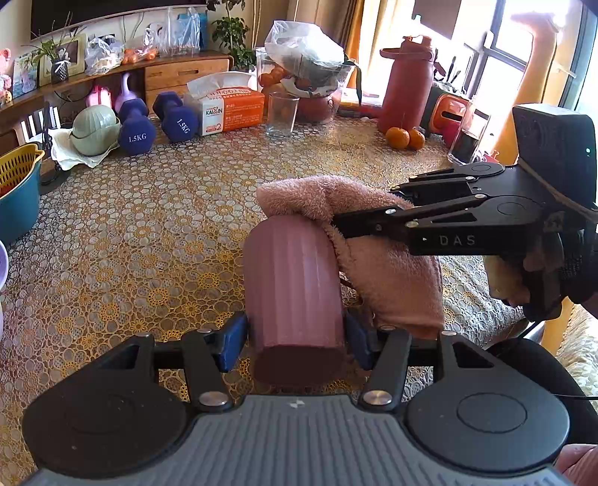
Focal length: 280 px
For the mauve cup seen at (293, 304), is its width over 10 centimetres? Reply YES or NO. Answer: NO
What's the distance from my viewpoint to the pink terry towel seen at (399, 284)? Answer: 17.5 centimetres
